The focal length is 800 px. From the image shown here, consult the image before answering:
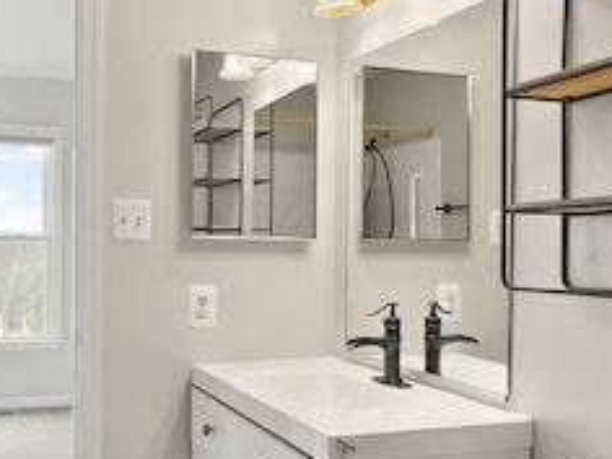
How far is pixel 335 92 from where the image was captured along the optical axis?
263cm

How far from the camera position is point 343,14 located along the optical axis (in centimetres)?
234

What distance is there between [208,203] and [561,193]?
3.62 ft

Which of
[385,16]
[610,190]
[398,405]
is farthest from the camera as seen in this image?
[385,16]

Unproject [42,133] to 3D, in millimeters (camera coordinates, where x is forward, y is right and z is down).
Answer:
(5669, -1917, -694)

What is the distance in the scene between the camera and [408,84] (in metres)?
2.23

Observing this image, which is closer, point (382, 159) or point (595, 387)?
point (595, 387)

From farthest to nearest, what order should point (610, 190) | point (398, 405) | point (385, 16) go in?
point (385, 16) → point (398, 405) → point (610, 190)

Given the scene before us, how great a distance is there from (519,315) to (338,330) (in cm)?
87

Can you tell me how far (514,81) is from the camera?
1.82 m

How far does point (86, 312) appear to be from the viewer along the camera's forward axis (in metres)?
2.28

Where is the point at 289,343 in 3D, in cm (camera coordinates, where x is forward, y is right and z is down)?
(252, -6, 36)

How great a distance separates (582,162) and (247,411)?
95cm

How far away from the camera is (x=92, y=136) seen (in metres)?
2.27

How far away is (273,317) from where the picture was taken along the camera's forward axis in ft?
8.22

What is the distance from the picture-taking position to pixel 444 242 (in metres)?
2.08

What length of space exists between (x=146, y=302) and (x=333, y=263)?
0.62 metres

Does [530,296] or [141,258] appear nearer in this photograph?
[530,296]

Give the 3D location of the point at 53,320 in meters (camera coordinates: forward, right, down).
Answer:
(5.75, -1.87, 0.67)

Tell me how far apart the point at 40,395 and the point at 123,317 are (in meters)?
3.79

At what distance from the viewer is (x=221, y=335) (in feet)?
8.00

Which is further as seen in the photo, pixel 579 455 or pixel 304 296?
pixel 304 296

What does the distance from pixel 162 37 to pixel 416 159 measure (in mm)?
844
